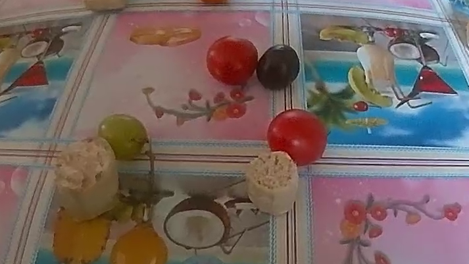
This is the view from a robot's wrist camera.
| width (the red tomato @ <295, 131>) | 30mm. |
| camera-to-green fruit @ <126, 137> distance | 208mm. |
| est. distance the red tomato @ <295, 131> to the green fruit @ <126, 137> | 89mm. |
